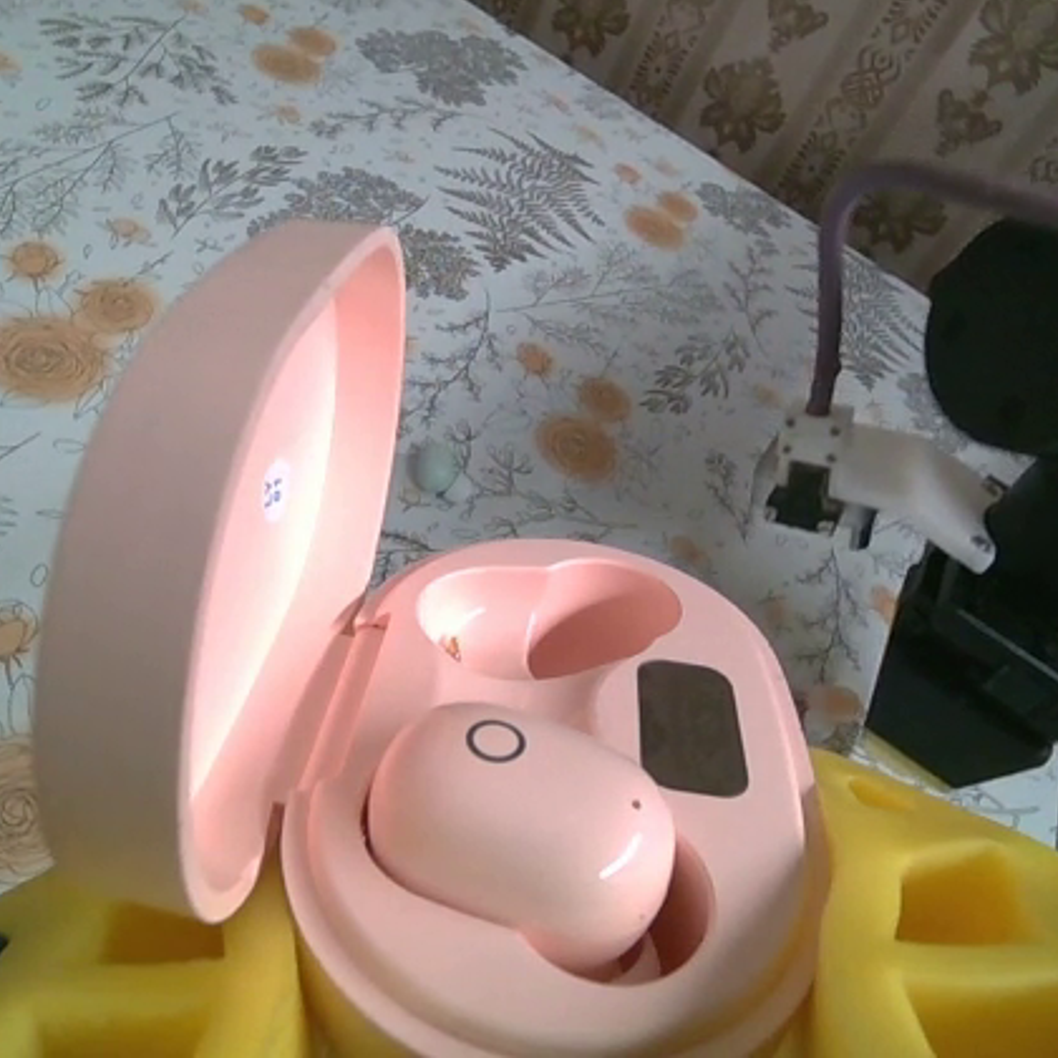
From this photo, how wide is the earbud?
16 mm

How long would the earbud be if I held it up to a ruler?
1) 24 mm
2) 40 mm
1)

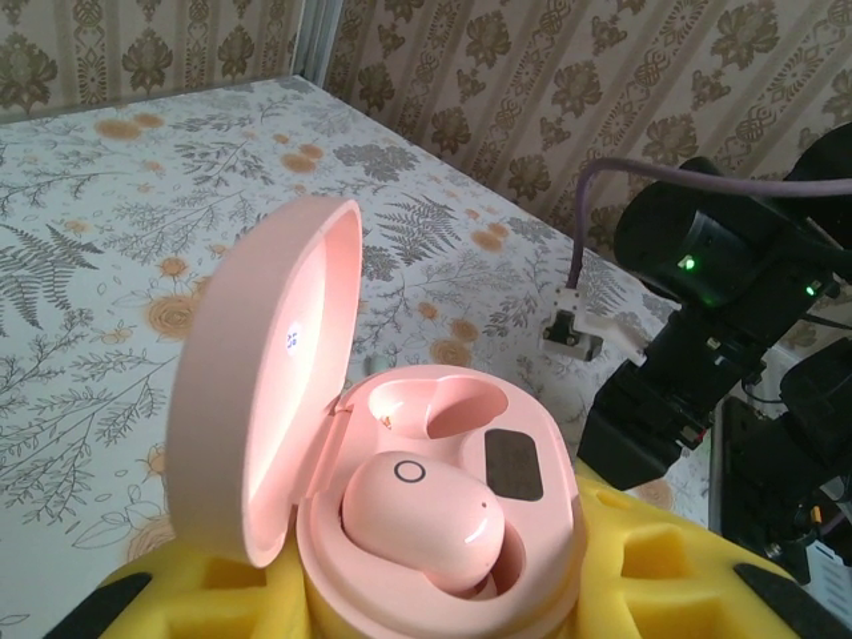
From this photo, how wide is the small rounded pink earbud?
14 mm

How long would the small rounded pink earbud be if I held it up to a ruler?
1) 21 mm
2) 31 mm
1)

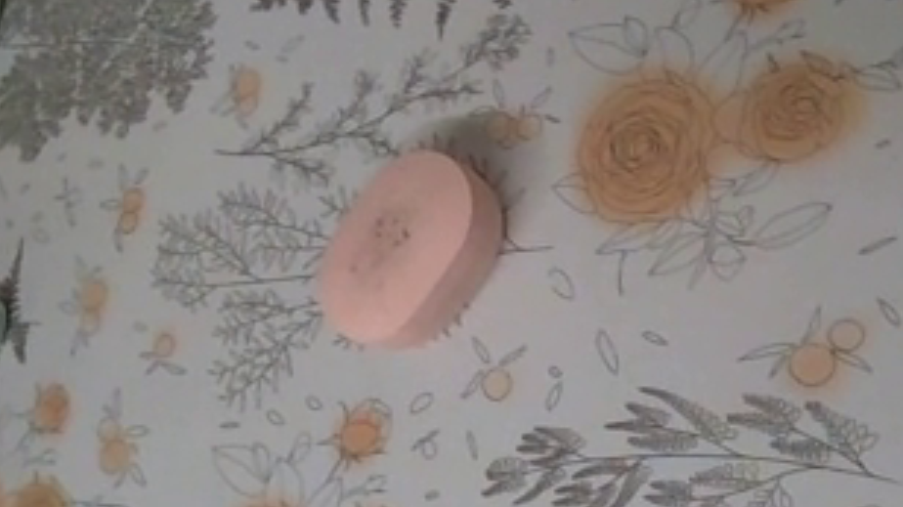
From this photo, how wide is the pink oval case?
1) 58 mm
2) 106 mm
1)

